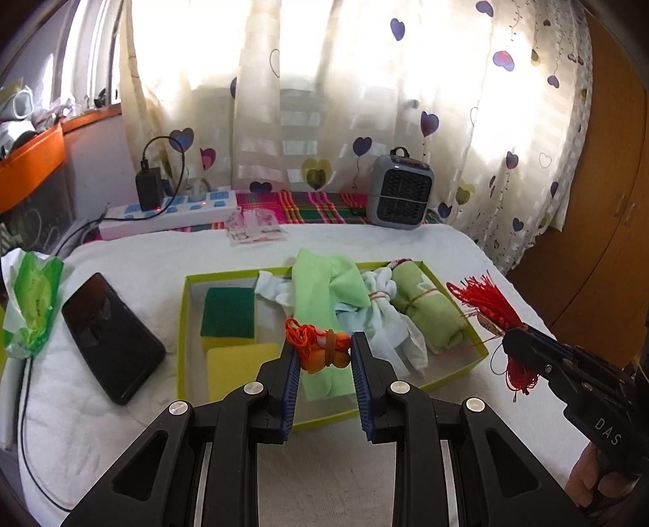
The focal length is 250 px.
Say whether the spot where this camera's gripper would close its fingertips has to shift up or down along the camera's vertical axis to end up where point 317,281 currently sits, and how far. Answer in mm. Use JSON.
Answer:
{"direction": "up", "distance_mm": 29}

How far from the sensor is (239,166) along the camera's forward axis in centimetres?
41.7

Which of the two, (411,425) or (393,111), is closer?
(411,425)

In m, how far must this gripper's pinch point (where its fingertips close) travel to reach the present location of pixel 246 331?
0.087

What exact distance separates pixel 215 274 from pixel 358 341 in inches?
6.72

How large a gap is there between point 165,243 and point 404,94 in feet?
1.694

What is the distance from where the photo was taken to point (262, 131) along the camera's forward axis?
37.6 centimetres

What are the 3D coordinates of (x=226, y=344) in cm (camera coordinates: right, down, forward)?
(-7.8, 5.5, 18.5)

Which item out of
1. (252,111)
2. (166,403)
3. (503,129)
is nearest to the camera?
(166,403)

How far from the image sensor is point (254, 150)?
0.399m

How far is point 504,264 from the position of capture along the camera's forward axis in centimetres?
78.9

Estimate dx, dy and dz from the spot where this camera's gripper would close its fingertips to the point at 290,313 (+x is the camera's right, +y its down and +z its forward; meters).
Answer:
(-0.029, -0.001, 0.091)

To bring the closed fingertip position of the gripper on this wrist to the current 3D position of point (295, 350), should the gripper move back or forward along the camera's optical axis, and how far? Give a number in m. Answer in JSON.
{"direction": "back", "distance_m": 0.028}

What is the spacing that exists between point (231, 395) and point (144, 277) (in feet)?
0.827

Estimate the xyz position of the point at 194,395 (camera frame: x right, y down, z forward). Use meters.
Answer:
(-0.103, 0.096, 0.164)

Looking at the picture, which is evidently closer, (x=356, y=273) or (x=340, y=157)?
(x=356, y=273)

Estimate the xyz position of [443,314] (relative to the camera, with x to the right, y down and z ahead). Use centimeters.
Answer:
(11.7, 3.8, 22.2)

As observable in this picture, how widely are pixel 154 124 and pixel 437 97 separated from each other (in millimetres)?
574

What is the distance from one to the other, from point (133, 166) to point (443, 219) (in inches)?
28.51

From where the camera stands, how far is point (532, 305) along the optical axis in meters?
0.764

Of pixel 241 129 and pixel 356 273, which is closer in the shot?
pixel 356 273

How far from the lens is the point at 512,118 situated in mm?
487

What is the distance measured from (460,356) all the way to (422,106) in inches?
19.96

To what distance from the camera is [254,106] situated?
13.11 inches

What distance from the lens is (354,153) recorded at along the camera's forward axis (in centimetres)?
45.9

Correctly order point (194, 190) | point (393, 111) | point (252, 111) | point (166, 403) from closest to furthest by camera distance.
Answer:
1. point (166, 403)
2. point (252, 111)
3. point (194, 190)
4. point (393, 111)

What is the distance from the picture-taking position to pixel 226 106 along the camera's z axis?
33.6 centimetres
